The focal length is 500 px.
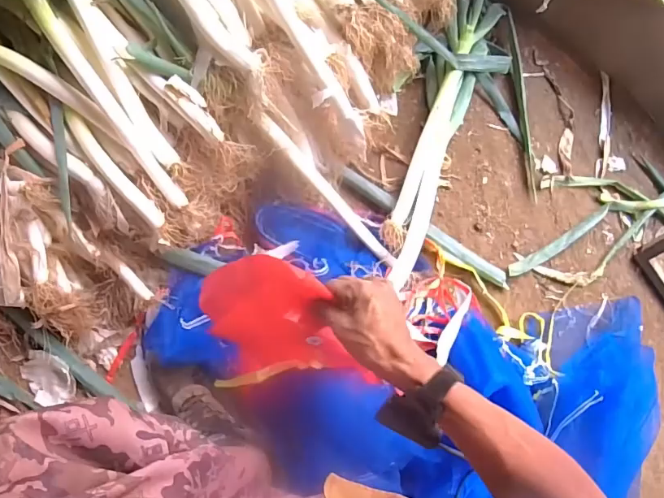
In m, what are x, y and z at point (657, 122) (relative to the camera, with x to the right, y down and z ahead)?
(0.715, -0.295, 0.901)

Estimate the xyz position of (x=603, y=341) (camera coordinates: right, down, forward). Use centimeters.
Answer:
(49.7, 15.1, 79.8)

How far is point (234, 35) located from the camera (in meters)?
0.590

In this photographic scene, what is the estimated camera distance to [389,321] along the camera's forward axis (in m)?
0.492

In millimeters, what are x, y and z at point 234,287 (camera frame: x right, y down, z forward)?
(-116, 45, 585)

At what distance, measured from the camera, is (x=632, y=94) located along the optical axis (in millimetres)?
892

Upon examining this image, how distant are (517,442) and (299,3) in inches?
22.96

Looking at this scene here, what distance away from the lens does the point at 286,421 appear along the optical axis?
648 millimetres

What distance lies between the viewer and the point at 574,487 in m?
0.341

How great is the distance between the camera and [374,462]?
649mm

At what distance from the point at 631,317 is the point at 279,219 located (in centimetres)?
66.9

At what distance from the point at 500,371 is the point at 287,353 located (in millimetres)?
289

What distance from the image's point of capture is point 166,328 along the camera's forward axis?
26.59 inches

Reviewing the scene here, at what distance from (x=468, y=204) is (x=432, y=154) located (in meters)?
0.104

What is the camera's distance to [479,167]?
2.796ft

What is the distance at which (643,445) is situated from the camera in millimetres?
699
